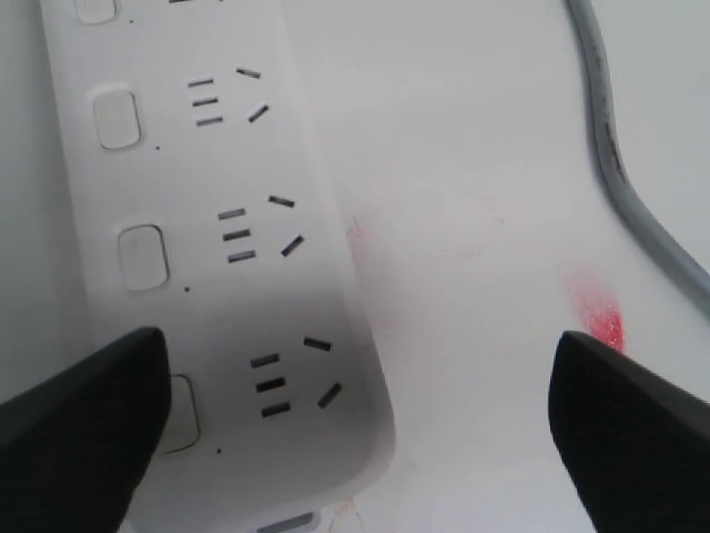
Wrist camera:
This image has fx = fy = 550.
The end switch at (185,416) right of the gripper? Answer yes or no. -> no
Along the line the hand is pointing, how far ahead of the fingertips does the end switch at (185,416) lie? Tell me briefly. -> Close to 1.0 centimetres.
